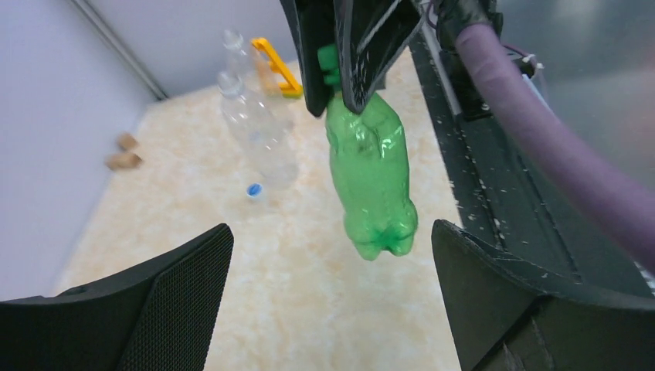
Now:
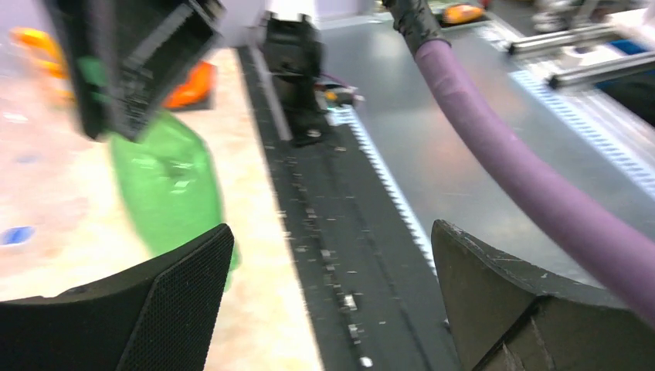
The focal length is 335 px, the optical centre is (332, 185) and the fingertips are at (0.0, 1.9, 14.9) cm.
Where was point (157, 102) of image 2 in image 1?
[376, 80]
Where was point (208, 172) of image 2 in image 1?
[400, 144]
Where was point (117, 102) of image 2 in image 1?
[351, 81]
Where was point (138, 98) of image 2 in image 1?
[360, 78]
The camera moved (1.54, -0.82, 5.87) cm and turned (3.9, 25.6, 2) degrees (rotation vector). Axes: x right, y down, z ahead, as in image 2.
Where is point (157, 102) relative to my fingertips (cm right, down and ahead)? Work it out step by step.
In image 1: (376, 80)
Lens distortion: small
Without the rotation = (376, 80) rotated by (-3.9, -25.6, -2) degrees = (219, 102)
Disparity in x = 219 - 157 = 62 px
Pixels from centre = 219 - 332 = -113 px
Depth = (focal length * move right - pixels from centre * move ahead) / disparity = (335 * 1.54 - (-113) * 5.87) / 62 = (515.9 - (-663.31)) / 62 = 1179.21 / 62 = 19.0 cm
Right of the camera = (x - centre x) * depth / focal length = (157 - 332) * 19.0 / 335 = -9.9 cm
Down from the camera = (y - centre y) * depth / focal length = (102 - 185) * 19.0 / 335 = -4.7 cm
From the fingertips = (right, down, depth) - fingertips = (-9.9, -4.7, 19.0) - (0.0, 1.9, 14.9) = (-9.9, -6.6, 4.1) cm
Would closing now pinch that exact spot? no
